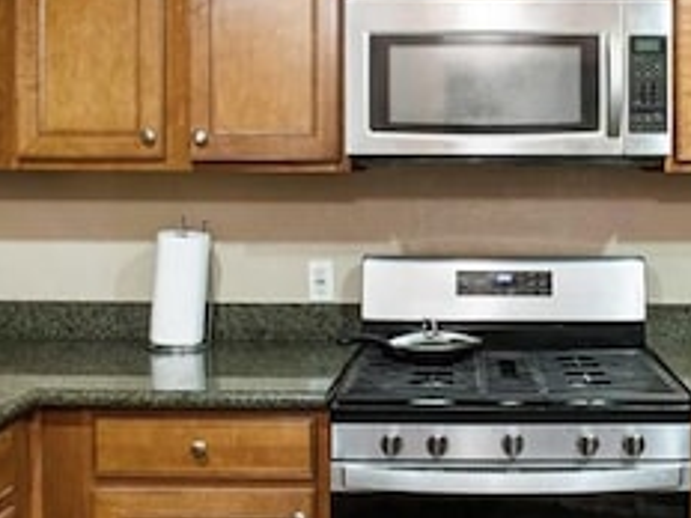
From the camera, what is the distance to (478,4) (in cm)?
218

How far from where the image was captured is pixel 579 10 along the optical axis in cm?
214

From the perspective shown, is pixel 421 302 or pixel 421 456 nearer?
pixel 421 456

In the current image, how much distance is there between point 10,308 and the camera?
2824 millimetres

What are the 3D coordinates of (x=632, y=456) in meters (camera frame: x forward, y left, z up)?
(1.94, -0.62, -0.42)

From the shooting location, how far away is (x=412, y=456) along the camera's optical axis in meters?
2.02

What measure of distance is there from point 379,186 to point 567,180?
0.54 metres

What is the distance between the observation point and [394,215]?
2.65m

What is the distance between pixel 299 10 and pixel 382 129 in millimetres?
373

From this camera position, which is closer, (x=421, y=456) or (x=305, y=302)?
(x=421, y=456)

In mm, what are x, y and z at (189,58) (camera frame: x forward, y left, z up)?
(2373, 378, 510)

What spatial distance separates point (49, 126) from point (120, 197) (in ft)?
1.13

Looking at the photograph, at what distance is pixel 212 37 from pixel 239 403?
0.91m

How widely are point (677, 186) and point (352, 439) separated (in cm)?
119

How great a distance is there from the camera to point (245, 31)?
2340 mm

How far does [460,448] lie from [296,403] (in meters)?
0.37

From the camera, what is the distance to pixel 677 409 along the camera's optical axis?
1918mm

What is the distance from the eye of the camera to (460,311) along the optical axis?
2500mm

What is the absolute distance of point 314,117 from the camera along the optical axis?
91.8 inches

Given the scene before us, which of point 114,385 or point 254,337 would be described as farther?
point 254,337

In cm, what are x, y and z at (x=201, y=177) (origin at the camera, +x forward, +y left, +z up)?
(272, 39, 24)
